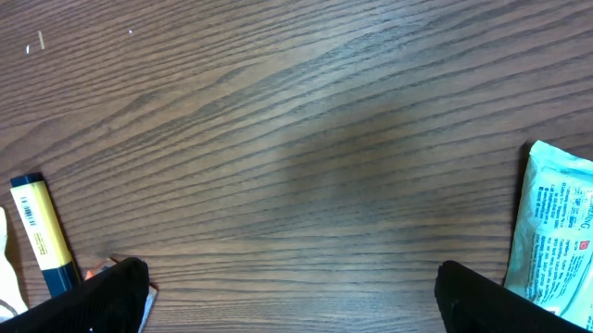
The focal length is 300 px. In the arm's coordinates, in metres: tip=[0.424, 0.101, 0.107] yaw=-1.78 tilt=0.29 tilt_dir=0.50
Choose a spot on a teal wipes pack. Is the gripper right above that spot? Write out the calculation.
Teal wipes pack: at (556, 231)
Spot straight below the gripper: (327, 183)
Gap right in the image ≈ 0.124 m
Gap up in the image ≈ -0.012 m
Image right, in the arm's axes = (cos(yaw), sin(yaw)) = (cos(-1.78), sin(-1.78)) = (-0.208, -0.978)
Image up, in the arm's axes = (-sin(yaw), cos(yaw)) = (0.978, -0.208)
Move = gap right × image right + gap up × image up = 0.124 × (-0.208, -0.978) + (-0.012) × (0.978, -0.208) = (-0.038, -0.119) m
Target = tip + move = (0.424, 0.101) + (-0.038, -0.119) = (0.386, -0.018) m
Distance to move = √((-0.038)² + (-0.119)²) = 0.125 m
Lined up (within 0.02 m)? 0.125 ≥ 0.02, so no
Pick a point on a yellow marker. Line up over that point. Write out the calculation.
Yellow marker: at (43, 236)
Spot straight below the gripper: (327, 183)
Gap right in the image ≈ -0.236 m
Gap up in the image ≈ -0.058 m
Image right, in the arm's axes = (cos(yaw), sin(yaw)) = (cos(-1.78), sin(-1.78)) = (-0.208, -0.978)
Image up, in the arm's axes = (-sin(yaw), cos(yaw)) = (0.978, -0.208)
Move = gap right × image right + gap up × image up = -0.236 × (-0.208, -0.978) + (-0.058) × (0.978, -0.208) = (-0.008, 0.243) m
Target = tip + move = (0.424, 0.101) + (-0.008, 0.243) = (0.416, 0.344) m
Distance to move = √((-0.008)² + 0.243²) = 0.243 m
Lined up before moving (within 0.02 m)? 0.243 ≥ 0.02, so no
